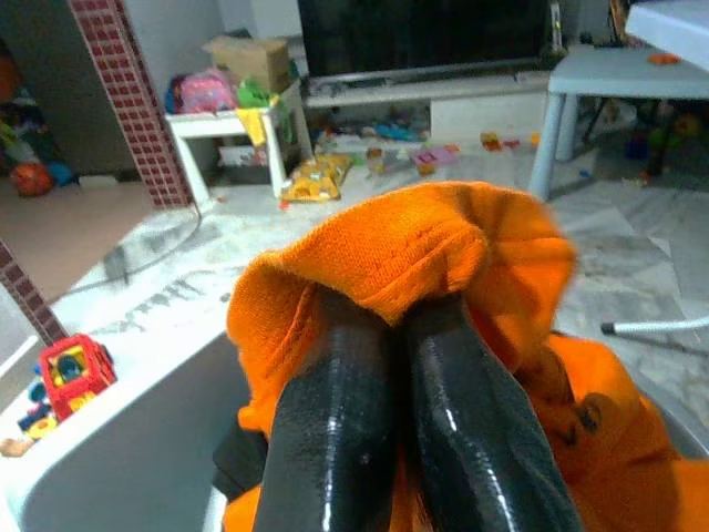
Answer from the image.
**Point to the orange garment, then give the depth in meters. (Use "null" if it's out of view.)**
(444, 244), 0.07 meters

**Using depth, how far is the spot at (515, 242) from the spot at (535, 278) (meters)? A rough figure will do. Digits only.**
0.01

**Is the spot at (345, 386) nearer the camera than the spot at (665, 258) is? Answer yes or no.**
Yes.

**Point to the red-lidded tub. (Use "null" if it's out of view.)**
null

